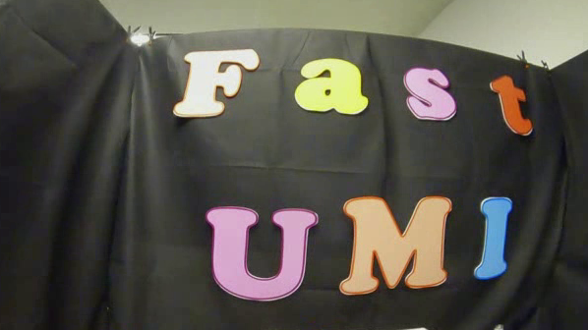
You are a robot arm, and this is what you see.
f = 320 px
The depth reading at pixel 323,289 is 31.7 inches.
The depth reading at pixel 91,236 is 28.7 inches.
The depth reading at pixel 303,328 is 30.3 inches.
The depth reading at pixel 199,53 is 42.3 inches.
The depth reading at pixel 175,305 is 30.7 inches.
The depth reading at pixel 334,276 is 32.1 inches.
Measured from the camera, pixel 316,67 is 41.8 inches away.
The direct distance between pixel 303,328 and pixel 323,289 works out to 5.6 inches.
